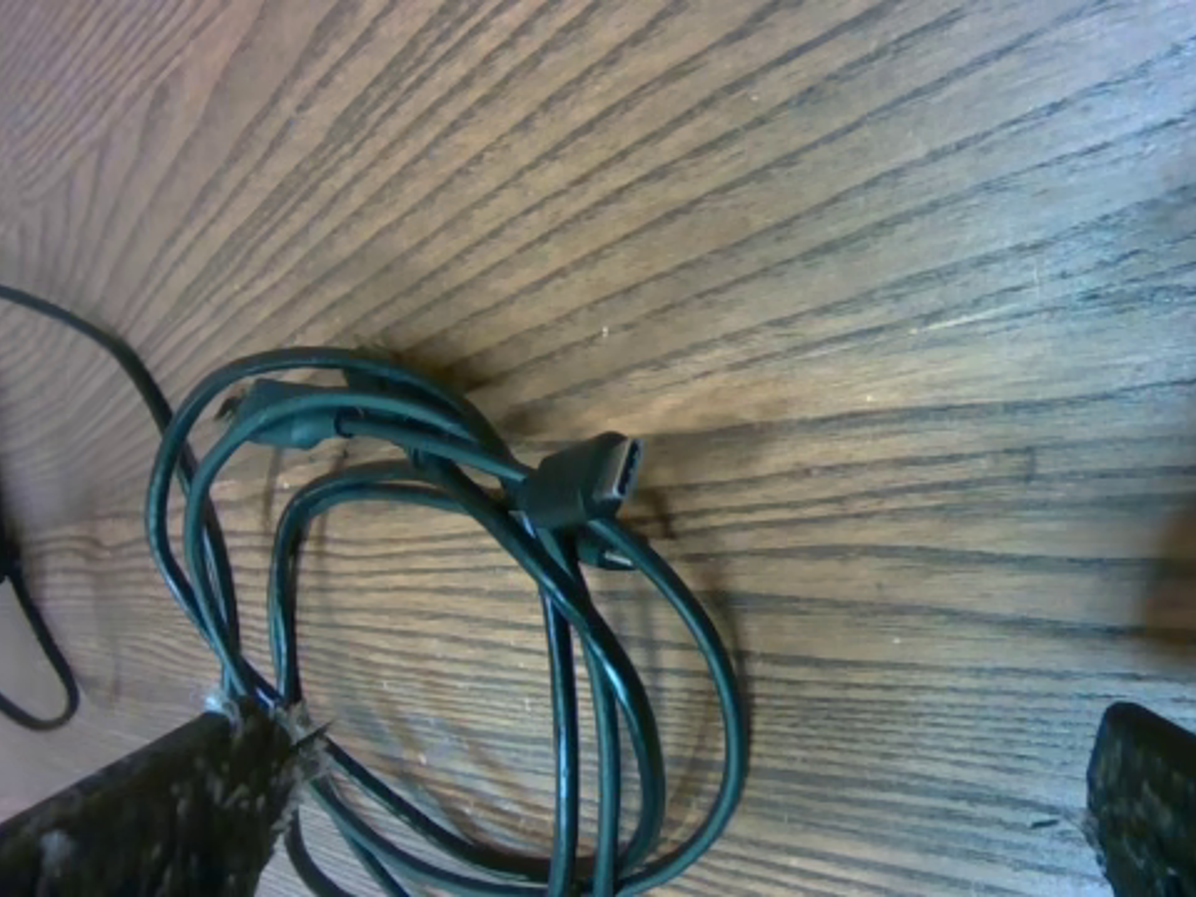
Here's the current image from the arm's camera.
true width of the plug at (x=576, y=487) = 1.3 centimetres
